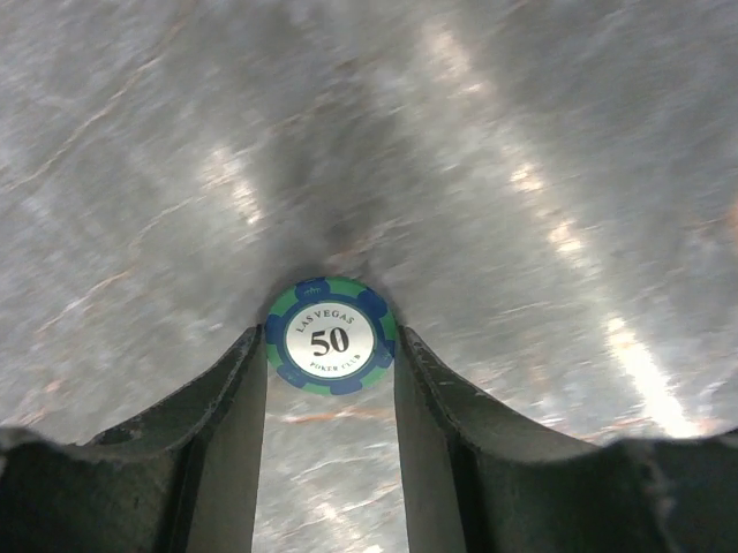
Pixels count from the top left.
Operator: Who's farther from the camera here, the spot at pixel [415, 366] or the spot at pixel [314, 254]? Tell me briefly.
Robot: The spot at pixel [314, 254], by depth.
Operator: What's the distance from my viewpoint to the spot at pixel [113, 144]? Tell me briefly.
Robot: The depth is 5 in.
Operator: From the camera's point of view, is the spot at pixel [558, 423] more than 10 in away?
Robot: no
